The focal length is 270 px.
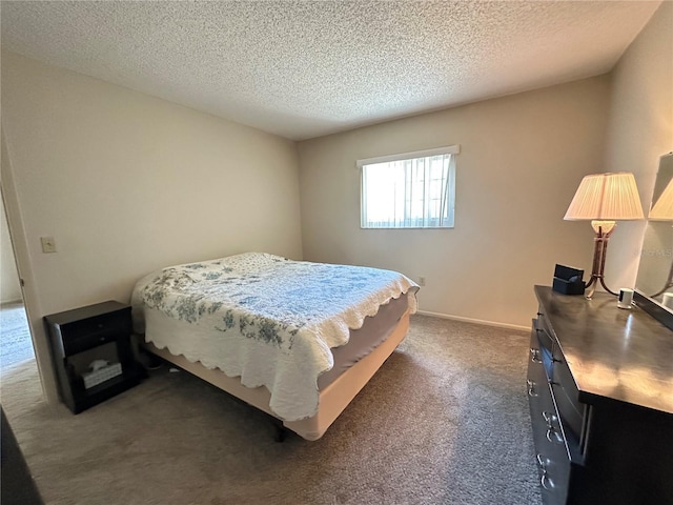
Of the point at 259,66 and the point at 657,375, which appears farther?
the point at 259,66

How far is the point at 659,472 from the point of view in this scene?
70 centimetres

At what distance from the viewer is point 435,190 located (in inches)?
125

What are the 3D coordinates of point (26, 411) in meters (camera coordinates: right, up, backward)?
(-2.16, -1.11, -1.87)

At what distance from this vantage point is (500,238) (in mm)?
2887

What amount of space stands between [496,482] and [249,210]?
3.35m

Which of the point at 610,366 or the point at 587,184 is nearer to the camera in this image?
the point at 610,366

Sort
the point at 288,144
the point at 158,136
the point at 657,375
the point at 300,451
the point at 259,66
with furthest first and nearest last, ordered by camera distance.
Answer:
the point at 288,144
the point at 158,136
the point at 259,66
the point at 300,451
the point at 657,375

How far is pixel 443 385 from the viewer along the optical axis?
6.65 feet

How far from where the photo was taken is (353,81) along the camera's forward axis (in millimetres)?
2326

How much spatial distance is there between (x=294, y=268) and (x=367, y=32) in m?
2.07

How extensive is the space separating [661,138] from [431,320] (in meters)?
2.38

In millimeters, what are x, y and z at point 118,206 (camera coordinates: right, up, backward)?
(-1889, 396, -2314)

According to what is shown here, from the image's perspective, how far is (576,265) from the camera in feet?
8.58

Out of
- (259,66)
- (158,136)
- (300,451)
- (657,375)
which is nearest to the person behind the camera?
(657,375)

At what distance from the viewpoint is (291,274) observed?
104 inches

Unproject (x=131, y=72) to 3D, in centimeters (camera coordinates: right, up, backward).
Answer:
(-160, 141, -210)

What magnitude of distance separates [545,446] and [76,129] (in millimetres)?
3508

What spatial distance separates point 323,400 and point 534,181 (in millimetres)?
2833

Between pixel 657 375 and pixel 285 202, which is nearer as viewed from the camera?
pixel 657 375

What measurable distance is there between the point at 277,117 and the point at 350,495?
336 cm

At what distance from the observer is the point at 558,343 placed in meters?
1.01

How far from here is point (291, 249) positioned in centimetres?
423
